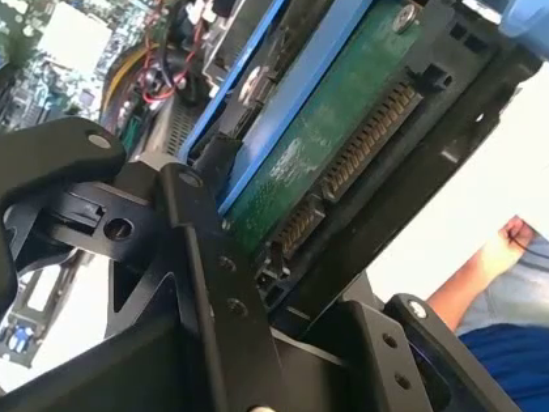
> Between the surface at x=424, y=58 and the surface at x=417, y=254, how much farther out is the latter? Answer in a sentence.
Along the optical axis, the surface at x=417, y=254 is offset behind the surface at x=424, y=58 by 18.6 inches.
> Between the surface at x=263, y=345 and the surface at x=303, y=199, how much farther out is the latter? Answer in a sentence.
Along the optical axis, the surface at x=303, y=199 is offset behind the surface at x=263, y=345 by 1.2 inches.
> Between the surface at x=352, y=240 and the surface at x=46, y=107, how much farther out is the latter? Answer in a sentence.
Along the optical axis, the surface at x=46, y=107 is offset behind the surface at x=352, y=240 by 12.2 inches.
